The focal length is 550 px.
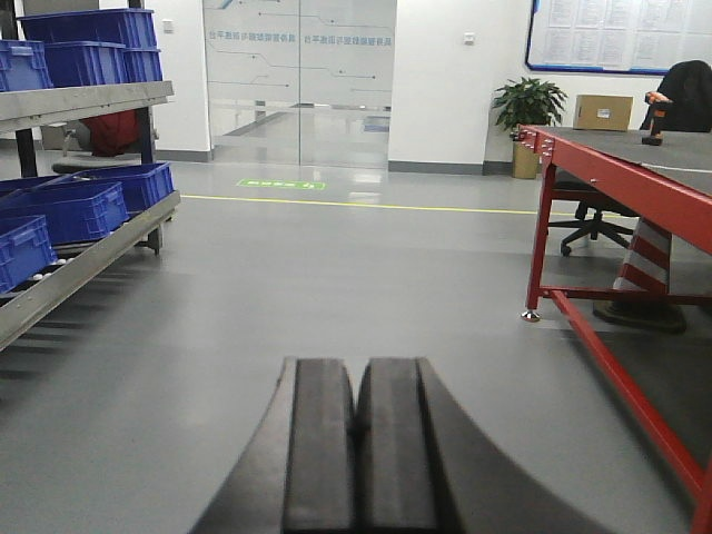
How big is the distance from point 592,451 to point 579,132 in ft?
4.484

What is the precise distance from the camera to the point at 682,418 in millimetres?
1682

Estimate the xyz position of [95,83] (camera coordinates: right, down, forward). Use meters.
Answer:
(-0.912, -0.588, 1.948)

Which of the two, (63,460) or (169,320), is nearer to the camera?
(63,460)

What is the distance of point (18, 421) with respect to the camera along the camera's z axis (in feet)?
5.186

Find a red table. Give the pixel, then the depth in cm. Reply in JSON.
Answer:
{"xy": [623, 179], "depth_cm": 151.2}

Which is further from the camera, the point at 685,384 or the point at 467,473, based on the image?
the point at 685,384

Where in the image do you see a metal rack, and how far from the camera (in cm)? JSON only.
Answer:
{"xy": [95, 254], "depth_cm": 194.4}

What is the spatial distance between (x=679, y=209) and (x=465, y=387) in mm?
899

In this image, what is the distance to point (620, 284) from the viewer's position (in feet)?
7.859

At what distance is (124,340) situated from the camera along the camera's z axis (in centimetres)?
205.1

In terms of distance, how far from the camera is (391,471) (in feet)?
0.285

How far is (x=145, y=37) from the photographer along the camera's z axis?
7.935ft

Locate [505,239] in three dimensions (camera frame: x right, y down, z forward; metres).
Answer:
(0.945, -0.066, 3.422)

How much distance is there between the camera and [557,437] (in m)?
1.589

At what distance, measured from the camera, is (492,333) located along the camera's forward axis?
2.200 m

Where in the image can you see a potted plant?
(528, 106)

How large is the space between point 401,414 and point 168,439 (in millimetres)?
1601

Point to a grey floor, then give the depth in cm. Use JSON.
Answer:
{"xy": [335, 289], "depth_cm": 257.5}

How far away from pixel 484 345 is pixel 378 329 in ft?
1.358

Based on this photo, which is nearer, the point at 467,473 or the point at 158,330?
the point at 467,473

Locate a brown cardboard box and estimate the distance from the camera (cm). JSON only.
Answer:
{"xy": [603, 111], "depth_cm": 243.2}
